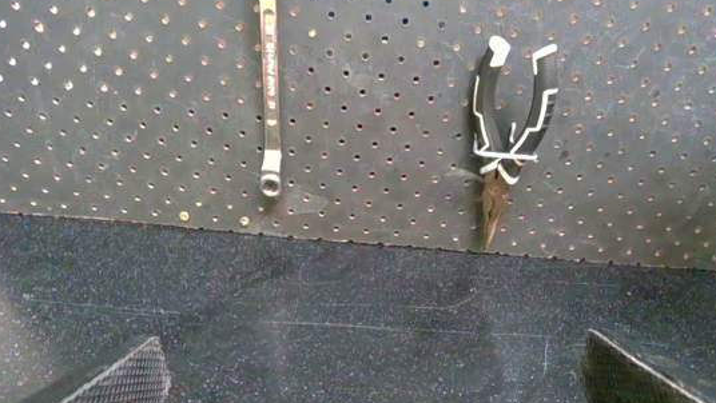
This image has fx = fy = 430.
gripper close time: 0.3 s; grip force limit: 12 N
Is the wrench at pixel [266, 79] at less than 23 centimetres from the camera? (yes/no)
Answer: No
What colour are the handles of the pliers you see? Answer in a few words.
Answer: Black and white
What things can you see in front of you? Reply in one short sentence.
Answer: I can see a metal wrench and a pair of pliers on a pegboard above a dark speckled surface, with my gripper's fingertips at the bottom.
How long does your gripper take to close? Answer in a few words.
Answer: 0.3 s
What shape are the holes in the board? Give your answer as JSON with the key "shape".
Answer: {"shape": "round"}
